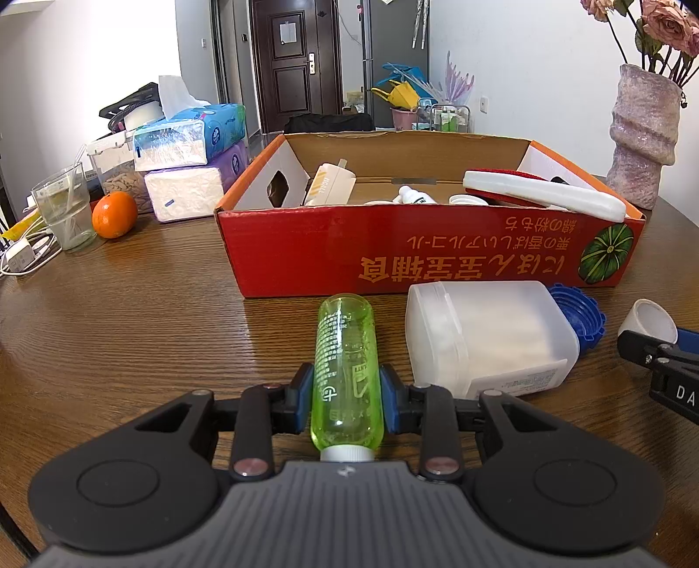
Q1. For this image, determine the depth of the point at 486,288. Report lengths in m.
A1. 0.166 m

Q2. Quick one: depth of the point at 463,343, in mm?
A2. 139 mm

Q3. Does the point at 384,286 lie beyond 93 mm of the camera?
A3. yes

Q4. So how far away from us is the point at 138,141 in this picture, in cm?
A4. 28.8 cm

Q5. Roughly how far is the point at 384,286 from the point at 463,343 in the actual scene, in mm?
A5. 91 mm

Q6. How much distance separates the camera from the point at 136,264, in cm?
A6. 28.2 cm

